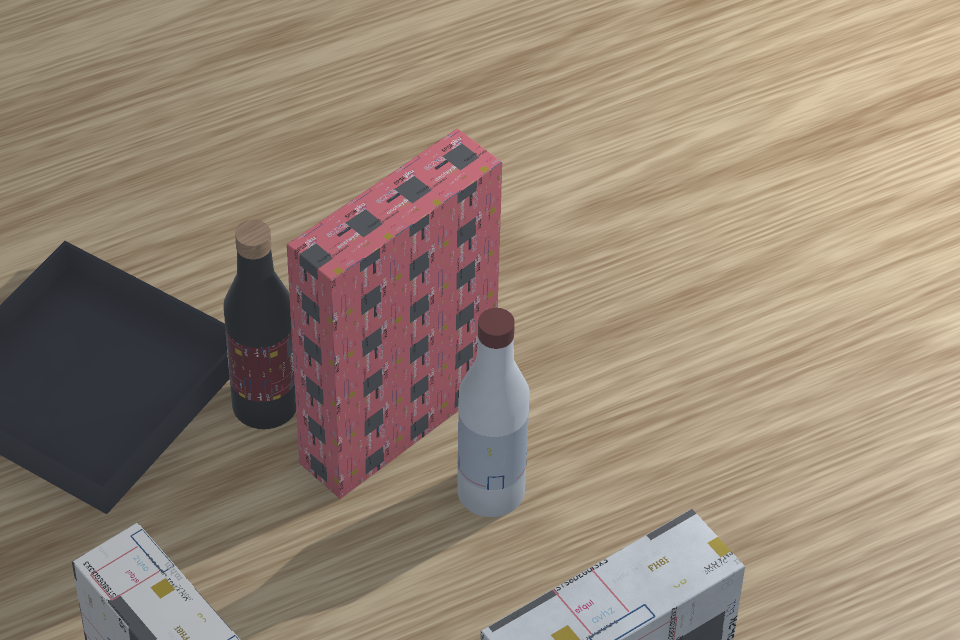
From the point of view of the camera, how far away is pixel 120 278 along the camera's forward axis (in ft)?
8.212

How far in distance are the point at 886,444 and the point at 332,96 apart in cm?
67.1

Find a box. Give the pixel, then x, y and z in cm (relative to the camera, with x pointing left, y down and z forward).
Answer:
(392, 309), at (7.3, -0.9, 224.7)

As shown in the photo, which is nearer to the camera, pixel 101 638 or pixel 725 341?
pixel 101 638

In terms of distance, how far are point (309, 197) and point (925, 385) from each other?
2.022 ft

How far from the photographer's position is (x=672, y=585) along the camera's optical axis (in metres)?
2.115

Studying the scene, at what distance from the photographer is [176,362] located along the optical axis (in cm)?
246.9

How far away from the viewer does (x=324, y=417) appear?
2.304 m

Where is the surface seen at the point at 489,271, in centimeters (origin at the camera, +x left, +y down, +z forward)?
(-0.8, -4.2, 233.1)

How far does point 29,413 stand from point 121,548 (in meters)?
0.366

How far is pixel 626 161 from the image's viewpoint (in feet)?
8.681

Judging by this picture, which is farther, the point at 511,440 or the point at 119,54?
the point at 119,54

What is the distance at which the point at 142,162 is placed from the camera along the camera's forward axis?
263.5cm

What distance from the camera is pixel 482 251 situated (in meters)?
2.301

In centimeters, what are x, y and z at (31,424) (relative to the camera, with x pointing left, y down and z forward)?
(40.3, 9.4, 242.0)

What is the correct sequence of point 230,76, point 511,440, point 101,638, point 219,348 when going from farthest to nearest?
point 230,76
point 219,348
point 511,440
point 101,638

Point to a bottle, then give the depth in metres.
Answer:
[259,334], 2.323 metres

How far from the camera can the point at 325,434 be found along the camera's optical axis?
232.2 centimetres

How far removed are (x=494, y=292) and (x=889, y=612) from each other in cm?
43.9
